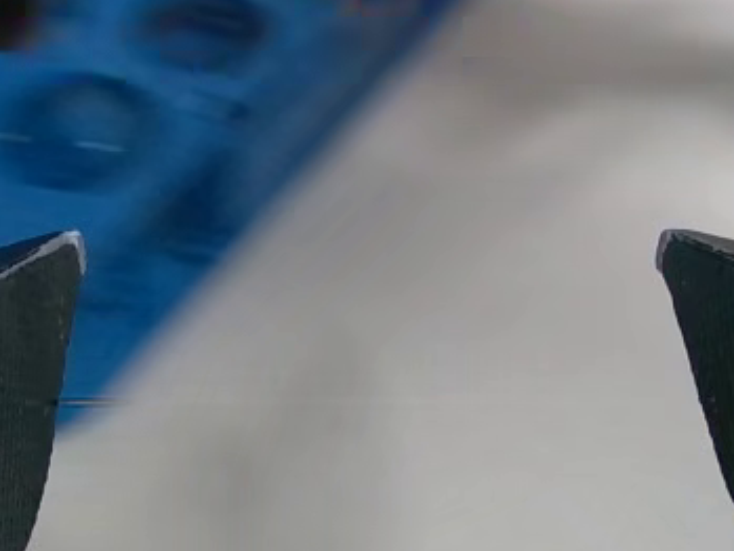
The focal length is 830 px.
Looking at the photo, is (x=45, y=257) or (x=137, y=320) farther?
(x=137, y=320)

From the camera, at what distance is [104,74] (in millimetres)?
147

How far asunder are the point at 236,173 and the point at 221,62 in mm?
22

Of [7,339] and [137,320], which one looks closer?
[7,339]

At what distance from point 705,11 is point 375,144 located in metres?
0.131

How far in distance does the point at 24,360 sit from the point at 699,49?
0.753 feet

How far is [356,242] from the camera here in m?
0.187

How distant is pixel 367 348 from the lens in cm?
17.0

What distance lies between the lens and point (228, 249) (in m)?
0.176

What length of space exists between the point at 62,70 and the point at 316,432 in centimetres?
8.2

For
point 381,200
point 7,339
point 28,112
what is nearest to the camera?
point 7,339

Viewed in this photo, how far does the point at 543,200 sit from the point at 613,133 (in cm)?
3.5

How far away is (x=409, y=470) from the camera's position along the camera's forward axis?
0.155 metres

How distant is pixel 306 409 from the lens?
0.522ft

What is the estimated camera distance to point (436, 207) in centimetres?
19.7

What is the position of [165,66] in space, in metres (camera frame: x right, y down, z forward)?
(-0.038, -0.039, 0.152)

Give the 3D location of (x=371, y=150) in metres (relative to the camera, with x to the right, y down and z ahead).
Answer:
(0.001, -0.031, 0.205)

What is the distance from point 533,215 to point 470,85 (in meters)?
0.048

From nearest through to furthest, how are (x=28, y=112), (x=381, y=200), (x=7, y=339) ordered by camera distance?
(x=7, y=339) < (x=28, y=112) < (x=381, y=200)

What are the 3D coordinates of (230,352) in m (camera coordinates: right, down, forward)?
(-0.027, 0.015, 0.164)

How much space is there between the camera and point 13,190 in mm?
128

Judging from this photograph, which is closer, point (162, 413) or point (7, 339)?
point (7, 339)

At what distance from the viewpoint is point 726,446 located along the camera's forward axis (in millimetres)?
94
